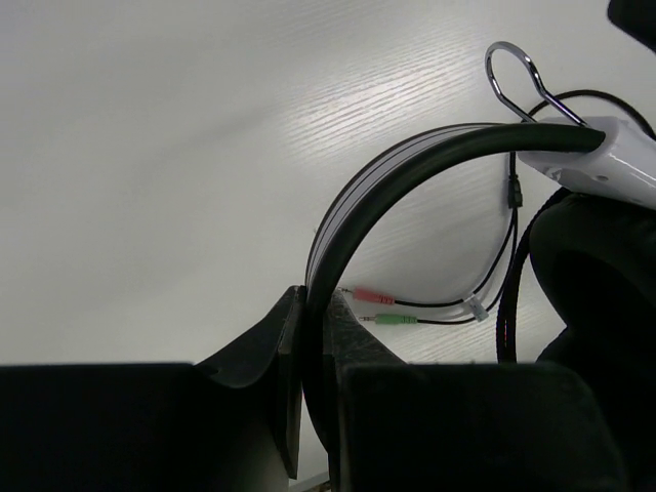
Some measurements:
Find the depth of the spot at column 43, row 324. [centimetres]
Answer:
around 32.1 centimetres
The spot at column 383, row 166 and the spot at column 331, row 110: which one is nearer to the camera?
Answer:
the spot at column 383, row 166
The spot at column 286, row 27 to the spot at column 361, row 88, how far? [centimetres]
Answer:
around 7.8 centimetres
What's the distance from my viewpoint to the spot at column 286, row 27? [centimetres]
Answer:
around 32.4 centimetres
What's the as-the-crow-flies distance from the spot at column 331, row 110 to the spot at column 366, row 105? [centimetres]
Answer:
around 2.9 centimetres
Find the depth of the spot at column 366, row 105. [centimetres]
Answer:
around 32.8 centimetres
I want to know how far the spot at column 377, row 228 is from the camera. [centimetres]
Answer:
around 33.1 centimetres
